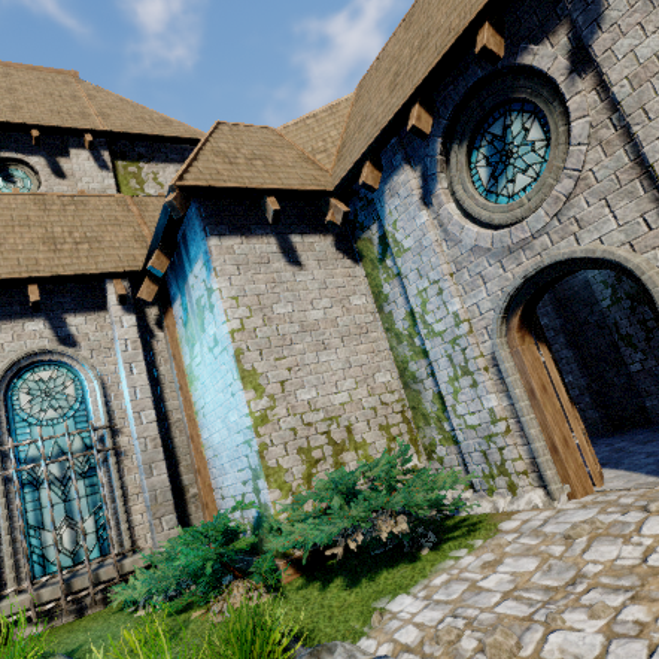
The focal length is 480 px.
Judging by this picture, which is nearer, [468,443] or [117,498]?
[468,443]

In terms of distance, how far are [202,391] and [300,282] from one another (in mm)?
2817

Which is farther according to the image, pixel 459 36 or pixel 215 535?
pixel 215 535

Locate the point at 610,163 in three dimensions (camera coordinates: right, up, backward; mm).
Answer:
(3038, 1799, -5276)

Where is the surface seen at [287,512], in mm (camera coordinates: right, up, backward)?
(-630, -2676, -6947)

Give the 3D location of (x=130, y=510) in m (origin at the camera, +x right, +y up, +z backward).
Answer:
(-3.65, -3.32, -8.61)

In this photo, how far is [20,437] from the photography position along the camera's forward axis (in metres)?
8.24

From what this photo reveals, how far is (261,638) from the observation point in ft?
15.5

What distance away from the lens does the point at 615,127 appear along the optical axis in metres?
5.20

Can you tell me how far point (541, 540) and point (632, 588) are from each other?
1427 mm

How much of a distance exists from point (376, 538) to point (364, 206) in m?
5.79

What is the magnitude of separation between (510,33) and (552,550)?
6061mm

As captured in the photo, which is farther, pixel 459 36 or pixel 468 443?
pixel 468 443

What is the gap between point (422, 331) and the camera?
25.7ft

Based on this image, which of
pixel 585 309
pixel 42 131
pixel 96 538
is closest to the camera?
pixel 96 538

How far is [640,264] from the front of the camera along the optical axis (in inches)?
199

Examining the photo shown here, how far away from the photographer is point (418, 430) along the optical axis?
8522mm

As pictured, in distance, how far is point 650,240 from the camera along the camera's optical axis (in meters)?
5.04

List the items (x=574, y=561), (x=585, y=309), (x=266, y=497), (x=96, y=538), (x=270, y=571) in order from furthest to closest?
1. (x=585, y=309)
2. (x=96, y=538)
3. (x=266, y=497)
4. (x=270, y=571)
5. (x=574, y=561)

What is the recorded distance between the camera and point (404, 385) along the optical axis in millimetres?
8677

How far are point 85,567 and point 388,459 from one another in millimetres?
5385

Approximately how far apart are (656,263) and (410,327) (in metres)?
3.93

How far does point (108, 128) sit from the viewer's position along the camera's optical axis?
548 inches
